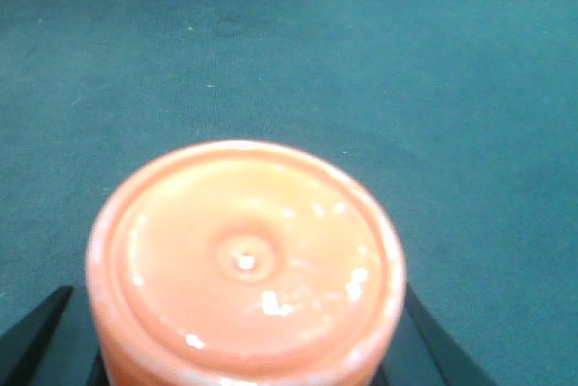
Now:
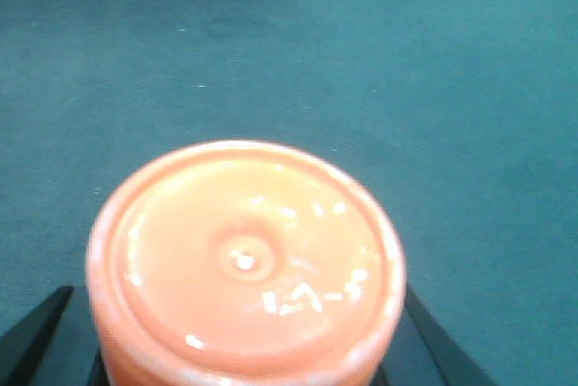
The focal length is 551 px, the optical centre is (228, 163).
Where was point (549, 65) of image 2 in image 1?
[562, 67]
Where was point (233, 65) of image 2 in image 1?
[241, 65]
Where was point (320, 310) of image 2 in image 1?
moved
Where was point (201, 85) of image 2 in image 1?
[208, 85]
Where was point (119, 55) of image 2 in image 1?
[125, 54]
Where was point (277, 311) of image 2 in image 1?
moved
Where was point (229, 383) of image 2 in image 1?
moved
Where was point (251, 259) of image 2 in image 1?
moved
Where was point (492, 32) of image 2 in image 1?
[504, 34]
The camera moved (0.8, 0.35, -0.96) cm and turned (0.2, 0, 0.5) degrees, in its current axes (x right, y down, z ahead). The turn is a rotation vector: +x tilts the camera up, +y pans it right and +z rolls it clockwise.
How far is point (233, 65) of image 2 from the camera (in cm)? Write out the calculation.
Match in image 1: (241, 65)
Lens distortion: small
Without the rotation = (241, 65) rotated by (-0.2, 0, -0.5) degrees = (240, 67)
Shift in x = 240 - 233 = 7 px, too small to triangulate
Depth ≈ 67.2 cm
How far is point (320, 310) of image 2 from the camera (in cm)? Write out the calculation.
Match in image 1: it moved, so can't triangulate
Depth ≈ 8.0 cm
